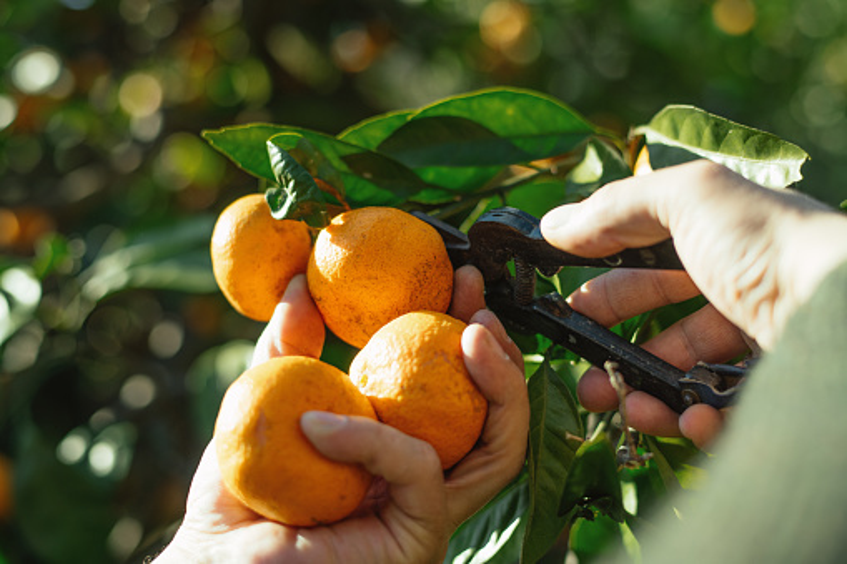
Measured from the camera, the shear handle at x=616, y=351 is 42.6 centimetres away.
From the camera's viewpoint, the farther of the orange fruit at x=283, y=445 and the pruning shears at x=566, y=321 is the pruning shears.
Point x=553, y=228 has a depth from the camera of 41.7 centimetres.
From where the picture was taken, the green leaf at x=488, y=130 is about 51.6 centimetres away.
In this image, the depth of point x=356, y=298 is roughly 43.3 centimetres.
